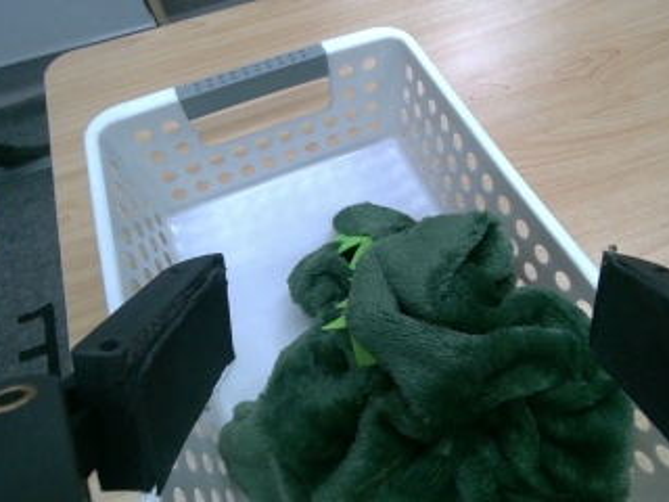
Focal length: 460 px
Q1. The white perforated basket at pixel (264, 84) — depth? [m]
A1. 0.239 metres

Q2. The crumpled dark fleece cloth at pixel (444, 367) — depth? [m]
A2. 0.133 metres

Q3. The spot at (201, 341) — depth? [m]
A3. 0.085 metres

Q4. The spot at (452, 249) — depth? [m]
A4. 0.151 metres

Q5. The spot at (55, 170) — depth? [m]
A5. 0.316 metres

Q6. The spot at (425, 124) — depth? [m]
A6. 0.249 metres

